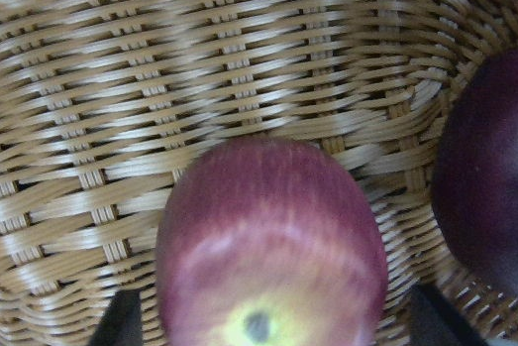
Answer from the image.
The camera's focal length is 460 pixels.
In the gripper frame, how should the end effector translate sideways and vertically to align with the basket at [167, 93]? 1.5 inches left / 2.8 inches up
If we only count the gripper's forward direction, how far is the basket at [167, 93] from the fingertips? around 0.6 inches
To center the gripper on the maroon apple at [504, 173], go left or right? right
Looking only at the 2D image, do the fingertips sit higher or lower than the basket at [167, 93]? lower
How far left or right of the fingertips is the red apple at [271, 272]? 0.1 inches left
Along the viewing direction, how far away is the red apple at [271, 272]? around 4.9 inches
